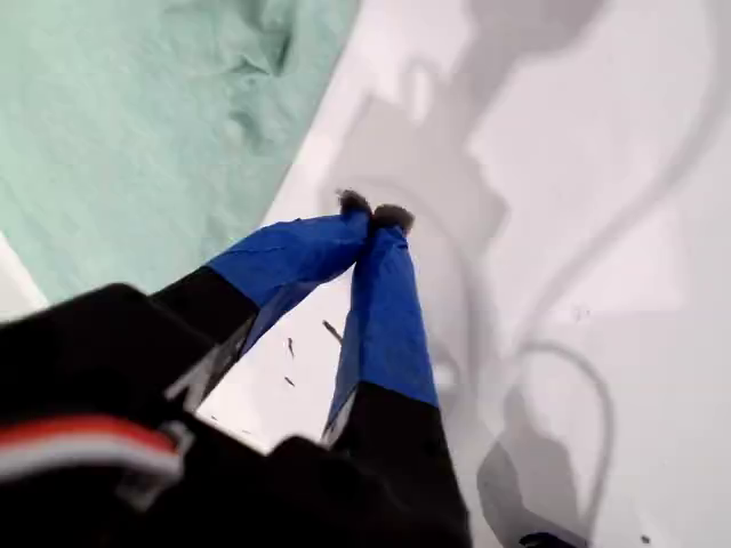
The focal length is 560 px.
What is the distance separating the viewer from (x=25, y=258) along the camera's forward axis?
40.0cm

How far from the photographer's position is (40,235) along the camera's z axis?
15.04 inches

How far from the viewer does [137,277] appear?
1.134ft

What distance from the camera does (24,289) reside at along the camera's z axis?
41.4 cm

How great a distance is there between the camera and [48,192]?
0.36m
